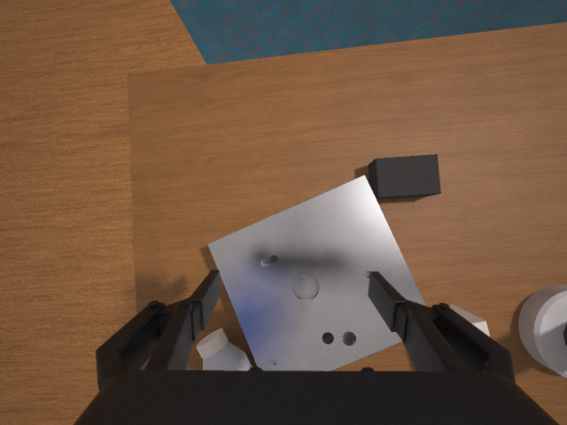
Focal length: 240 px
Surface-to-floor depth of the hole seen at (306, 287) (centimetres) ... 0.5
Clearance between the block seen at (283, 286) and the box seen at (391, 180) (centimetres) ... 0.6
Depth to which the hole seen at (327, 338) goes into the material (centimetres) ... 2.1
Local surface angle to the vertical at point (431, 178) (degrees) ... 90
